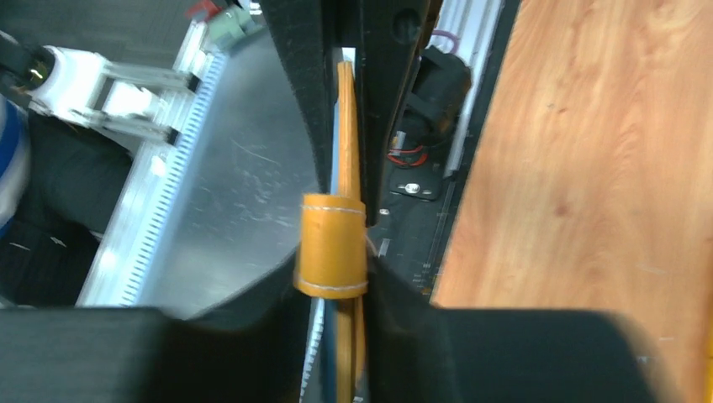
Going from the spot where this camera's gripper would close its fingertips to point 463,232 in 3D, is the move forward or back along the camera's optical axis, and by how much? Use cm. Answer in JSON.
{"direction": "forward", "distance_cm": 31.5}

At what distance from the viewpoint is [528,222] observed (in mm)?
440

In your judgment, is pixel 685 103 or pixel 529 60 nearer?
pixel 685 103

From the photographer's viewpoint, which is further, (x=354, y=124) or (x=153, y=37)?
(x=153, y=37)

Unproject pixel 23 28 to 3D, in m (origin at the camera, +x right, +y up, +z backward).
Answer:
(-2.434, 1.266, -2.652)

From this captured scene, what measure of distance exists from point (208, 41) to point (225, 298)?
19.60 inches

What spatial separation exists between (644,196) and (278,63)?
0.57 meters

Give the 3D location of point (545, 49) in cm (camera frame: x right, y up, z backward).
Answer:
(25.8, 20.1, -48.2)

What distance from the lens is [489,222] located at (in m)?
0.46

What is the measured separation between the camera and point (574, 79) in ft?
1.51

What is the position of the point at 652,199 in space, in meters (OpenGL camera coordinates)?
(0.337, 0.000, -0.402)

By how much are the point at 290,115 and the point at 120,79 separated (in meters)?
0.44

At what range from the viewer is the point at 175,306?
1.944 ft

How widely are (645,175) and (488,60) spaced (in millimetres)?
248

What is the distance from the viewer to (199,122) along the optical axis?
0.67 metres

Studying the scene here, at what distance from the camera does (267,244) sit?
0.56 m

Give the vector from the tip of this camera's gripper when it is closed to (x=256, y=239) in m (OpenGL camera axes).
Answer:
(-0.145, -0.044, -0.418)

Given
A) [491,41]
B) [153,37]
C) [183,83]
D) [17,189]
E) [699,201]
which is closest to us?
[699,201]

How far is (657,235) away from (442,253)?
233 millimetres

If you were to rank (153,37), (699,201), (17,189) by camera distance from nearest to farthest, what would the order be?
(699,201), (17,189), (153,37)

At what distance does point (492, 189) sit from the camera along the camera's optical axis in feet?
1.52

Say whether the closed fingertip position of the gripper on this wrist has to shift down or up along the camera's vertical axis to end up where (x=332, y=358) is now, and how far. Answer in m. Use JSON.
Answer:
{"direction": "down", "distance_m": 0.020}

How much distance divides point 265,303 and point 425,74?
1.134ft

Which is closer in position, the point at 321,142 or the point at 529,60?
the point at 321,142

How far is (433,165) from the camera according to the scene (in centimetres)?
49.3

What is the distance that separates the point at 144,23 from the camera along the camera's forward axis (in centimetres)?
215.2

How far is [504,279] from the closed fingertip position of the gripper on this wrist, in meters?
0.35
